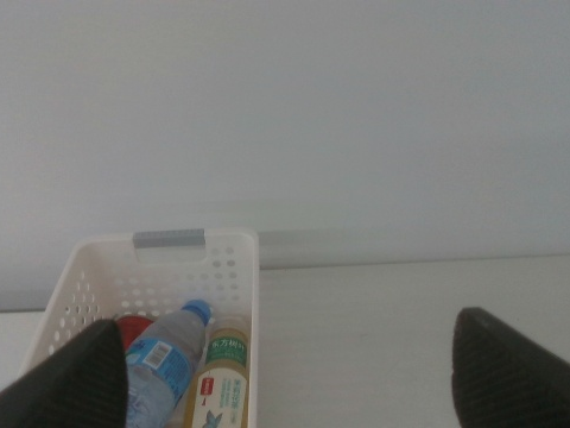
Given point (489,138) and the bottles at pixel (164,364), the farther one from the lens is point (489,138).
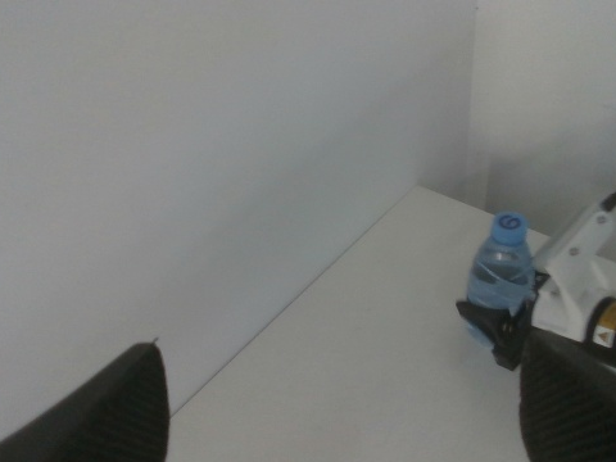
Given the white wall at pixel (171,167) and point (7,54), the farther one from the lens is the white wall at pixel (171,167).
